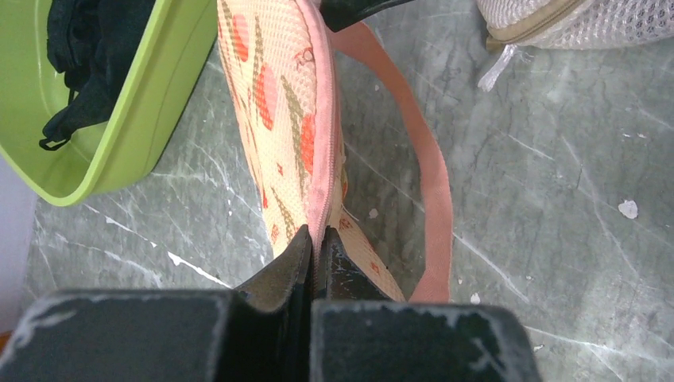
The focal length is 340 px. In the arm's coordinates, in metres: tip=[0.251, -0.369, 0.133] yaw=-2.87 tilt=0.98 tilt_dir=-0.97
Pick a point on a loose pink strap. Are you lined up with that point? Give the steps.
Loose pink strap: pixel (429, 171)
Where the gripper would land, going straight down: (399, 220)
Offset right in the picture ≈ 0.023 m
Offset up in the picture ≈ 0.036 m
Picture right, in the arm's axes = (cos(yaw), sin(yaw)) = (cos(-2.87), sin(-2.87)) = (-0.963, -0.268)
Picture up, in the arm's axes = (-sin(yaw), cos(yaw)) = (0.268, -0.963)
Move = offset right * picture right + offset up * picture up = 0.023 * (-0.963, -0.268) + 0.036 * (0.268, -0.963) = (-0.013, -0.041) m
New position = tip + move = (0.251, -0.369) + (-0.013, -0.041) = (0.238, -0.410) m
Length of the move = sqrt((-0.013)^2 + (-0.041)^2) = 0.043 m
Lined up (within 0.02 m)? 0.043 >= 0.02, so no
